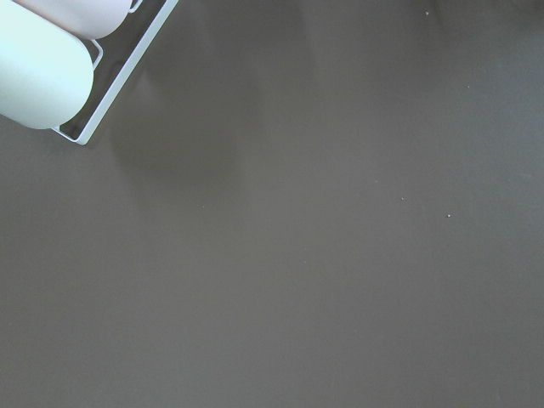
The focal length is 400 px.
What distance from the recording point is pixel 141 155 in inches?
14.35

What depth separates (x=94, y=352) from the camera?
0.35 meters

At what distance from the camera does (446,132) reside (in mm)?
348

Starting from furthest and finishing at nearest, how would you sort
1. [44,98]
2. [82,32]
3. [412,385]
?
1. [412,385]
2. [82,32]
3. [44,98]

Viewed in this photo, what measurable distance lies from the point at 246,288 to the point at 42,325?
0.19 metres

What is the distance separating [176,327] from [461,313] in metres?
0.25

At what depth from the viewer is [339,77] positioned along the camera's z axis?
35.7 centimetres

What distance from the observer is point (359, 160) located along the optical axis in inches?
13.81

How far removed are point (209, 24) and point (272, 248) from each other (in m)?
0.22

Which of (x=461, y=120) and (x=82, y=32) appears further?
(x=461, y=120)

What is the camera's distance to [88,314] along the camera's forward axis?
358 mm

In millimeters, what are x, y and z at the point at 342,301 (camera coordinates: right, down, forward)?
(61, 83, 344)

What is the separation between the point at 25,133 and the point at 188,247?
0.19 meters

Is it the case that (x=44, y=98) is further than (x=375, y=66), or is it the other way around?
(x=375, y=66)

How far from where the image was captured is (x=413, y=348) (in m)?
0.34

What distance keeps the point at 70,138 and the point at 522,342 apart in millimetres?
434

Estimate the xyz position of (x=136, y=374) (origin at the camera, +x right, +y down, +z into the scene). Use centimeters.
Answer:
(-12.1, 14.9, 35.1)

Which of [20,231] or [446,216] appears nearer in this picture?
[446,216]

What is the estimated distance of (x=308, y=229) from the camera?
1.147ft

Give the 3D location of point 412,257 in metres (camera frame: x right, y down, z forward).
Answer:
(0.121, 0.044, 0.342)

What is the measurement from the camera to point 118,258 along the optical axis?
1.179 ft

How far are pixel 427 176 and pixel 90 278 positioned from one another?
1.035ft

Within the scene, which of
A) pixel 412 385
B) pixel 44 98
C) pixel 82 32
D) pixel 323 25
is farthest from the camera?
pixel 323 25
